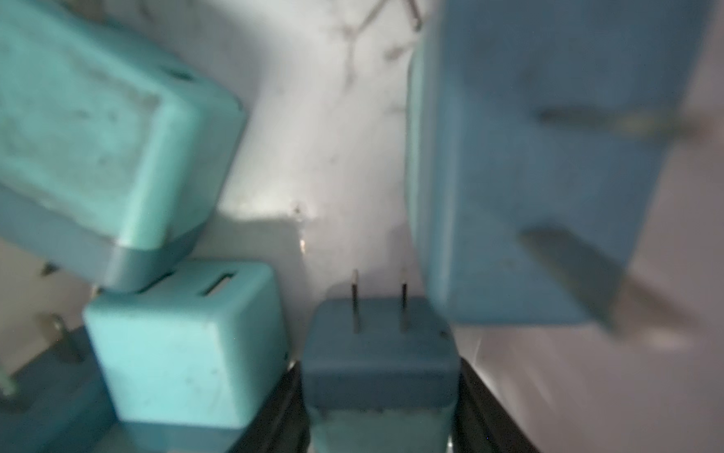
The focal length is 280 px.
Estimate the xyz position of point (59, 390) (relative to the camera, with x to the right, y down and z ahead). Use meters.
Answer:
(-0.084, 0.042, 0.078)

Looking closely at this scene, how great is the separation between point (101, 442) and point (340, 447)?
0.067m

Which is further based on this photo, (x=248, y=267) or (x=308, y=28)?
(x=248, y=267)

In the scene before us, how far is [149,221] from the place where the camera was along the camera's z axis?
0.064 m

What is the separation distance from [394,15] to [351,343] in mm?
79

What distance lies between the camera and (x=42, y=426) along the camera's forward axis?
7.0cm

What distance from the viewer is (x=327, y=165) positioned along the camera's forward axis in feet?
0.267

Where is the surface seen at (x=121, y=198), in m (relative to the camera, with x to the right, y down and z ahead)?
(-0.052, -0.006, 0.060)

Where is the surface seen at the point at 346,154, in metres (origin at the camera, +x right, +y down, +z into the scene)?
(-0.004, -0.019, 0.080)

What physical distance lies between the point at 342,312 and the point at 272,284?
0.083ft

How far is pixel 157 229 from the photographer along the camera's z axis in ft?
0.217

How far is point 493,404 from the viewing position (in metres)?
0.073

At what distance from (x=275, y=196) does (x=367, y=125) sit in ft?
0.116

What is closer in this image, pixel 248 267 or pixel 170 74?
pixel 170 74

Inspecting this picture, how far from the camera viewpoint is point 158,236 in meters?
0.067

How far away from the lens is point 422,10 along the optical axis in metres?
0.065

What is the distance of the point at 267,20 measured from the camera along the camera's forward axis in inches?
2.60

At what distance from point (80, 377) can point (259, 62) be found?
97 mm

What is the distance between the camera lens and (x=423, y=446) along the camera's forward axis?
0.079 m

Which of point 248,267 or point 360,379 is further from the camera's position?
point 248,267

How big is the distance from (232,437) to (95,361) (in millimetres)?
51
